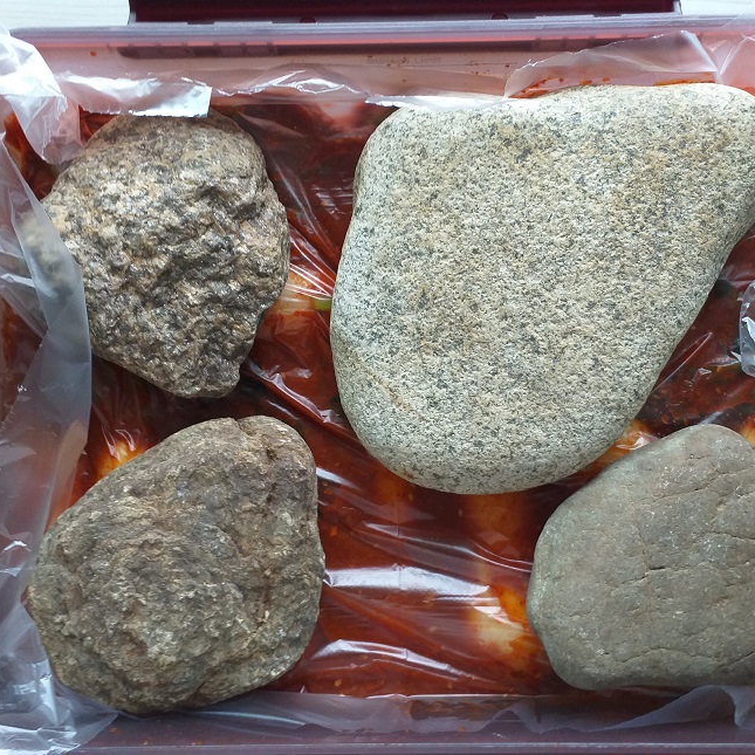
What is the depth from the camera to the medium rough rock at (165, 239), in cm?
34.6
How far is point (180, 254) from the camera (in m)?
0.315
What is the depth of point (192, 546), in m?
0.299
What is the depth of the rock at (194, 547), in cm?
33.0
